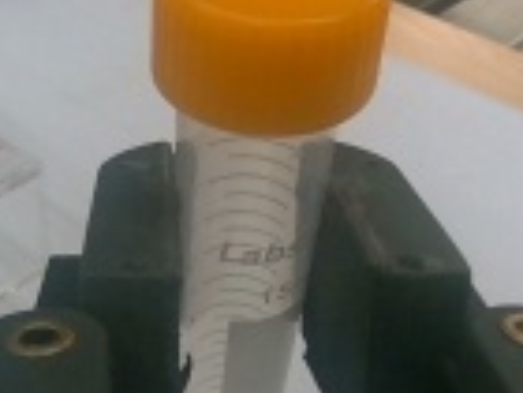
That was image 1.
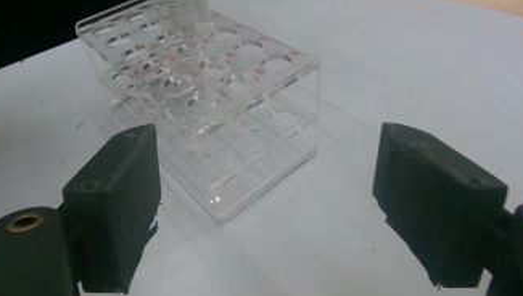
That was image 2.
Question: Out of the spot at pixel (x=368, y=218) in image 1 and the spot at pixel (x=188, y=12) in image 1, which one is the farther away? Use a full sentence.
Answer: Of the pair the spot at pixel (x=368, y=218) in image 1 and the spot at pixel (x=188, y=12) in image 1, the one farther out is the spot at pixel (x=368, y=218) in image 1.

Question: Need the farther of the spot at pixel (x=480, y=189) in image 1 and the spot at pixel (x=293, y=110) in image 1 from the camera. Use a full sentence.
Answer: Between the spot at pixel (x=293, y=110) in image 1 and the spot at pixel (x=480, y=189) in image 1, the one that lies farther from the camera is the spot at pixel (x=480, y=189) in image 1.

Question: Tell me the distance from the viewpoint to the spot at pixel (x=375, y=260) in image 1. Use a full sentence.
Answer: From where the picture was taken, the spot at pixel (x=375, y=260) in image 1 is about 3.0 inches away.

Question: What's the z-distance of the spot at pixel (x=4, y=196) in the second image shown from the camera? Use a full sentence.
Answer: In camera coordinates, the spot at pixel (x=4, y=196) in the second image shown has a depth of 8.9 inches.

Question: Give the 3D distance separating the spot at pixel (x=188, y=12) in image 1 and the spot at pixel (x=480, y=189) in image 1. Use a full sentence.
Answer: The spot at pixel (x=188, y=12) in image 1 and the spot at pixel (x=480, y=189) in image 1 are 12.2 inches apart.

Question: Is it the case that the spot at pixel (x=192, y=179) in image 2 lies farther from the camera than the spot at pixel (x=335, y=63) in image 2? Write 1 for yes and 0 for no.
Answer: 0

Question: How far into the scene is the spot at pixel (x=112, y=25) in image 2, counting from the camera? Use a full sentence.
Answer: The spot at pixel (x=112, y=25) in image 2 appears at a camera distance of 9.2 inches.

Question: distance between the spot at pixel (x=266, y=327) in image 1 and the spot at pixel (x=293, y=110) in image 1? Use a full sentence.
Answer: The segment joining the spot at pixel (x=266, y=327) in image 1 and the spot at pixel (x=293, y=110) in image 1 has a length of 1.3 inches.

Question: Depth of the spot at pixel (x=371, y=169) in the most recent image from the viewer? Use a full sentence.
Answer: The scene depth at the spot at pixel (x=371, y=169) in the most recent image is 8.7 inches.

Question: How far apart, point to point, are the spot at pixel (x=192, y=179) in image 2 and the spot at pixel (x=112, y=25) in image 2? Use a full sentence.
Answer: Going straight from the spot at pixel (x=192, y=179) in image 2 to the spot at pixel (x=112, y=25) in image 2 covers 4.7 inches.

